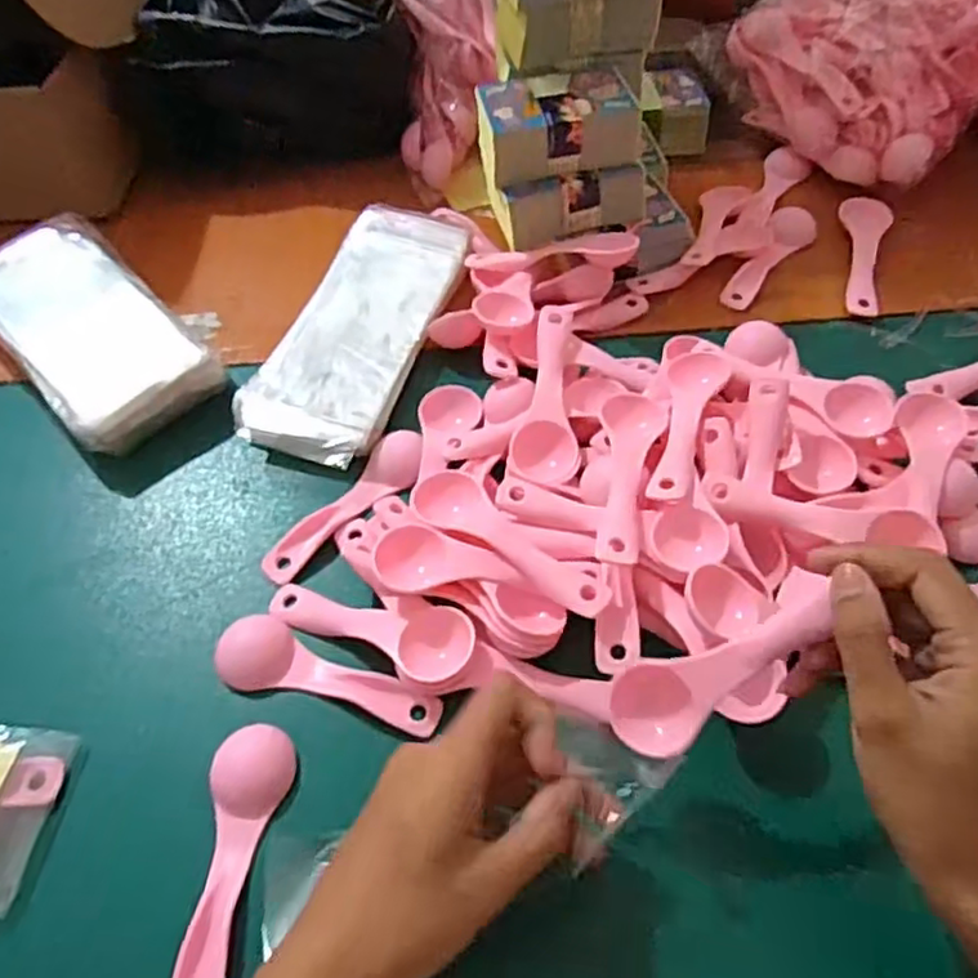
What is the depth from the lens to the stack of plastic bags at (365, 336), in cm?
49.4
